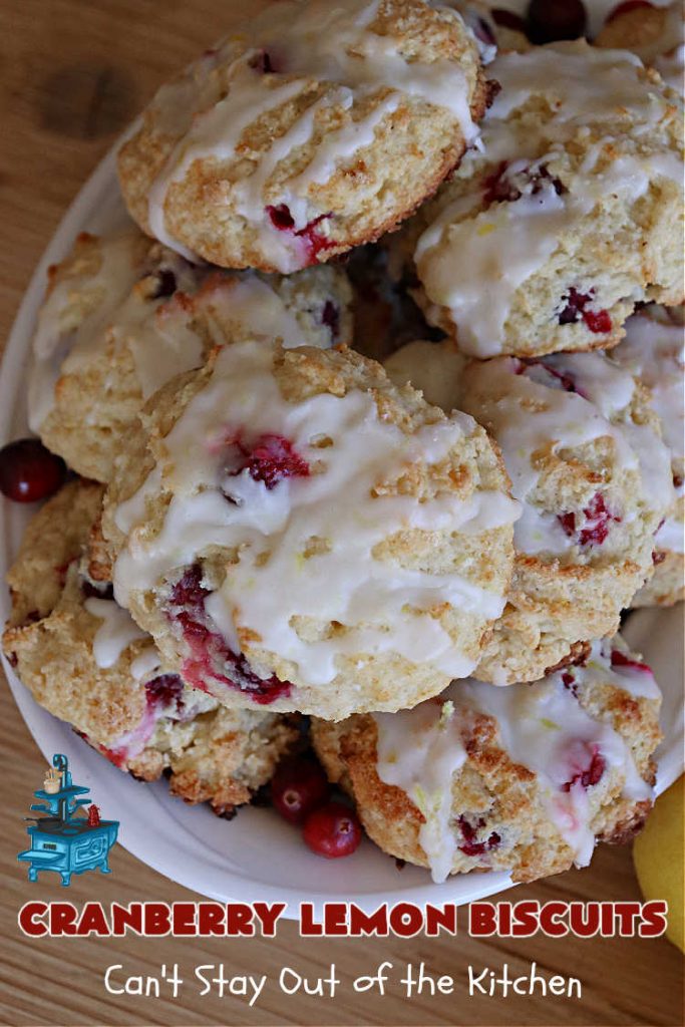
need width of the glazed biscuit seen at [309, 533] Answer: about 7.5 centimeters
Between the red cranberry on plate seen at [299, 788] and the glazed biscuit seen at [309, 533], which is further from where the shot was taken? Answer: the red cranberry on plate
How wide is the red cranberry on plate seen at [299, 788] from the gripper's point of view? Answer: about 1.3 centimeters
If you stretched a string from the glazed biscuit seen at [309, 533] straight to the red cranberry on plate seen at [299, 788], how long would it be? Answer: about 8.9 centimeters
